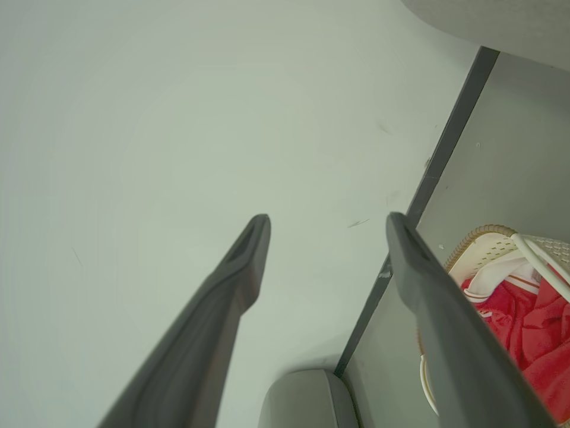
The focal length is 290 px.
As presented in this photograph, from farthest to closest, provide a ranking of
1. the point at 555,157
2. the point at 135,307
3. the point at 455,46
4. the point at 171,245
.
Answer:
the point at 135,307
the point at 171,245
the point at 455,46
the point at 555,157

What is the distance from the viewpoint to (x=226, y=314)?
73 millimetres

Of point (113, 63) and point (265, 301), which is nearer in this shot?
point (113, 63)

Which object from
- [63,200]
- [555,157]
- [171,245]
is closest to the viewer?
[555,157]

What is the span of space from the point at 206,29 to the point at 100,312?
0.747 metres

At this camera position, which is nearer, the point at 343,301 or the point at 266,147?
the point at 266,147

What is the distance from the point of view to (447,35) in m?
0.465

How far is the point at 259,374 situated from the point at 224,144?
99.3cm

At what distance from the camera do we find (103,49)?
1.437 ft

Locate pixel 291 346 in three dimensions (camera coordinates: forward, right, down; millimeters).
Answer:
(1064, 25, 482)

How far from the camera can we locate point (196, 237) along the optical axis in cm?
69.7

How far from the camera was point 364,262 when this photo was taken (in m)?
0.815

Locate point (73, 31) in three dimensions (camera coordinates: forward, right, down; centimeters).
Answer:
(41.9, -29.5, -25.5)

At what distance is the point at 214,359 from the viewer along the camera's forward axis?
0.066 metres

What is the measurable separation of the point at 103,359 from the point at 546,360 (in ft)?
3.694

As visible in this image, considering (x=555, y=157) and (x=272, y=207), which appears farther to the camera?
(x=272, y=207)

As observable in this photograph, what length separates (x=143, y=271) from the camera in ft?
2.403

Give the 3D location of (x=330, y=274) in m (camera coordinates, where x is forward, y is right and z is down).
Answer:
(0.833, 0.132, 0.175)

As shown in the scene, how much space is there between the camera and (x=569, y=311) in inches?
12.12

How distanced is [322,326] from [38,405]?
1.091 m

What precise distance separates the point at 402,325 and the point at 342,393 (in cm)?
45.3

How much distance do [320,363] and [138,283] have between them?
0.796 metres

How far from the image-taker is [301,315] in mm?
948
